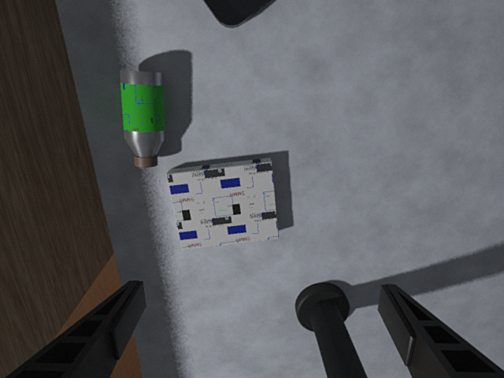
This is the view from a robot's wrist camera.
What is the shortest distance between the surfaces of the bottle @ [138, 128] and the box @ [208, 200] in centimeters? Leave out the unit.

1.7

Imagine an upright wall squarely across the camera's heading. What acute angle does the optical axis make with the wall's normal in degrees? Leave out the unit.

71

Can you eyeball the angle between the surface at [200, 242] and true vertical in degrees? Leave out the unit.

90

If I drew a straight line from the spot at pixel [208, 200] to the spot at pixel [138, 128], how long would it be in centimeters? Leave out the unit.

13.4

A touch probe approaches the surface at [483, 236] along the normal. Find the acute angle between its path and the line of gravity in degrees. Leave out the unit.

0

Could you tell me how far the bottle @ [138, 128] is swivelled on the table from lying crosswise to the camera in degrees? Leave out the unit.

87

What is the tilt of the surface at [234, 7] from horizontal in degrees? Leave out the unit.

0

